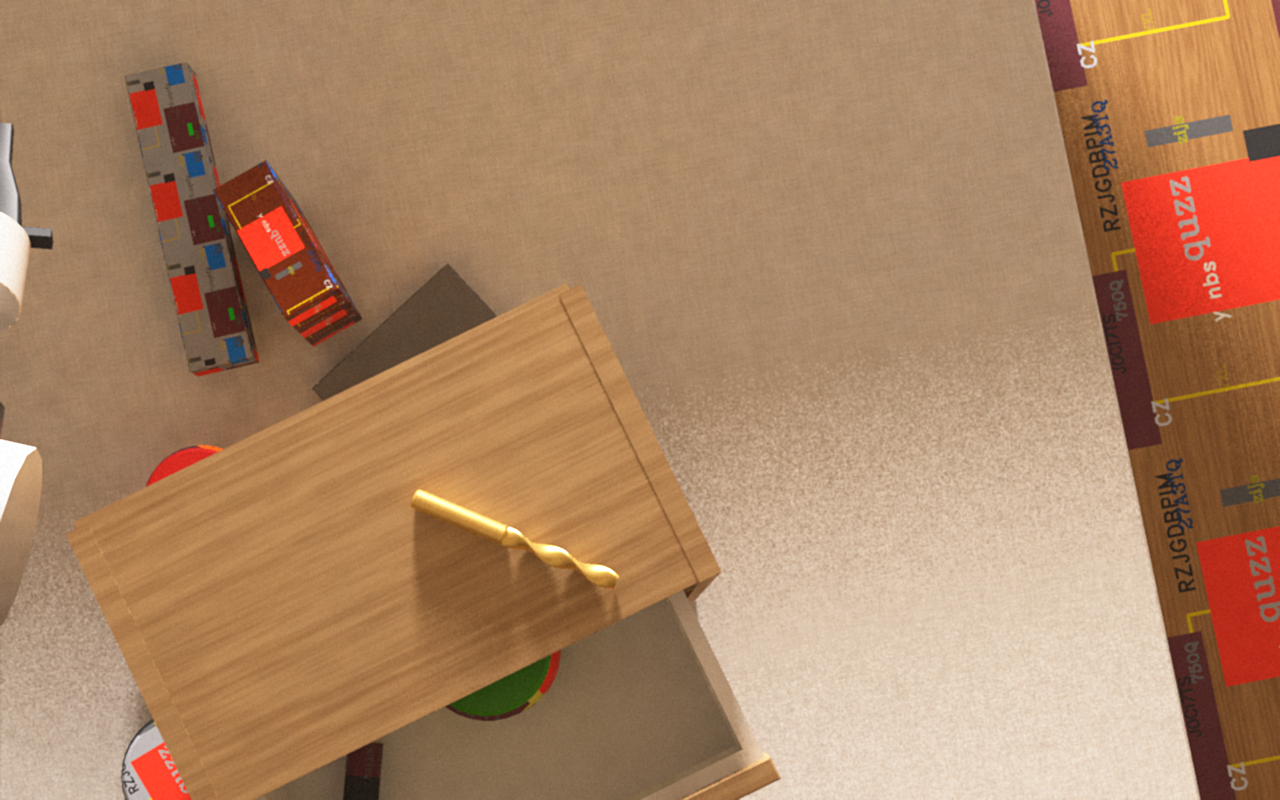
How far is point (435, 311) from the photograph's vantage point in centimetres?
222.4

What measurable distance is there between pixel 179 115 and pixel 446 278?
8.34 inches

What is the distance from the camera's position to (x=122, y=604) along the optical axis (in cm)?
156.6

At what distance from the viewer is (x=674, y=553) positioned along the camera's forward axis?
1569mm

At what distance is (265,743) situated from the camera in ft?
5.123

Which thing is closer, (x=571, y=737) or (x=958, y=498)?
(x=571, y=737)

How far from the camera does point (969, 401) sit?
2244 millimetres

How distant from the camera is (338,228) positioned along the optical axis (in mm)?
2253

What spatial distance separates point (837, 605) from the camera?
223.3cm

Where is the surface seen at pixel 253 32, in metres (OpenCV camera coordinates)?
(-0.268, -0.255, 2.264)

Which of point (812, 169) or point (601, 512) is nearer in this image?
point (601, 512)

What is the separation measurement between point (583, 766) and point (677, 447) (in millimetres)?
578

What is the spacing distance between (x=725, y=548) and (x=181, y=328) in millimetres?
399

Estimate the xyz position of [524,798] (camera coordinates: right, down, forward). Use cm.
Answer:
(-6.0, 20.6, 168.7)

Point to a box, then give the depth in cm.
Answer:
(287,254), 206.5 cm

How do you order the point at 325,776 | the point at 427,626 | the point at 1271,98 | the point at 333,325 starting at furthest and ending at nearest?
the point at 1271,98 → the point at 333,325 → the point at 325,776 → the point at 427,626

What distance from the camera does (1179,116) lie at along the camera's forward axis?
122.48 inches

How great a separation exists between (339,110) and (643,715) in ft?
2.321
